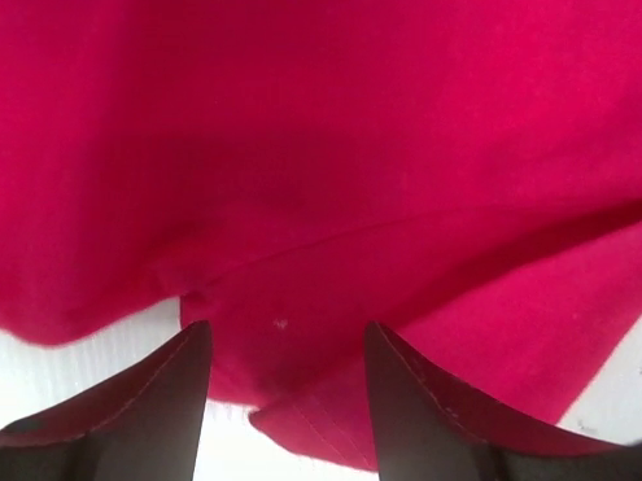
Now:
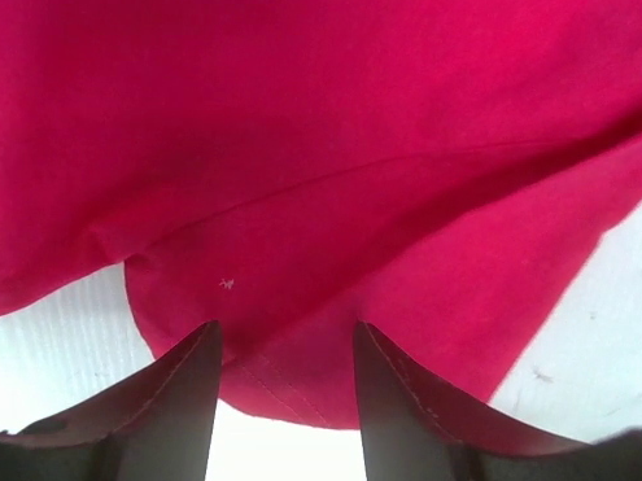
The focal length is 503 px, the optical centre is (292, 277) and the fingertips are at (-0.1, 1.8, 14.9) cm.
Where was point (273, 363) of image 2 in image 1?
[322, 404]
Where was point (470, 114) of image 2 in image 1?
[528, 170]
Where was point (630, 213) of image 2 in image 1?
out of view
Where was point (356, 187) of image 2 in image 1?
[413, 235]
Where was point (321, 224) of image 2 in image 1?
[376, 270]
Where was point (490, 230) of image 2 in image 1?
[543, 283]
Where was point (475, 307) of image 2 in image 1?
[525, 359]
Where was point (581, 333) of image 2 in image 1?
[630, 387]
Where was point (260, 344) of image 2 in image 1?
[311, 384]
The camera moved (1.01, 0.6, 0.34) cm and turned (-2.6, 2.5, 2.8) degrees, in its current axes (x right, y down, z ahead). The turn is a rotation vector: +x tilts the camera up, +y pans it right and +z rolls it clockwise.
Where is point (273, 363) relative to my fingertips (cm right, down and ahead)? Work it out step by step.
Same point in image 1: (322, 404)
Lens distortion: small
Corrected for the turn = (322, 404) rotated by (2.6, -2.5, -2.8) degrees = (305, 379)
Parallax in x = 305 - 273 = 32 px
Pixels from centre = 305 - 292 = 13 px
Depth = (focal length * move right - pixels from centre * move ahead) / parallax = (503 * 1.01 - 13 * 0.34) / 32 = (508.03 - 4.42) / 32 = 503.61 / 32 = 15.7 cm
Right of the camera = (x - centre x) * depth / focal length = (273 - 292) * 15.7 / 503 = -0.6 cm
Down from the camera = (y - centre y) * depth / focal length = (363 - 277) * 15.7 / 503 = 2.7 cm
From the fingertips = (right, down, depth) - fingertips = (-0.6, 2.7, 15.7) - (-0.1, 1.8, 14.9) = (-0.5, 0.9, 0.8) cm
Would closing now pinch that exact spot? maybe
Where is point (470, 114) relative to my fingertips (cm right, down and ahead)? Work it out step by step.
Same point in image 1: (528, 170)
Lens distortion: small
Corrected for the turn = (528, 170) rotated by (2.6, -2.5, -2.8) degrees = (498, 137)
Parallax in x = 498 - 470 = 28 px
Pixels from centre = 498 - 292 = 206 px
Depth = (focal length * move right - pixels from centre * move ahead) / parallax = (503 * 1.01 - 206 * 0.34) / 28 = (508.03 - 70.04) / 28 = 437.99 / 28 = 15.6 cm
Right of the camera = (x - centre x) * depth / focal length = (470 - 292) * 15.6 / 503 = 5.5 cm
Down from the camera = (y - centre y) * depth / focal length = (114 - 277) * 15.6 / 503 = -5.1 cm
From the fingertips = (right, down, depth) - fingertips = (5.5, -5.1, 15.6) - (-0.1, 1.8, 14.9) = (5.6, -6.9, 0.7) cm
Would closing now pinch that exact spot? no
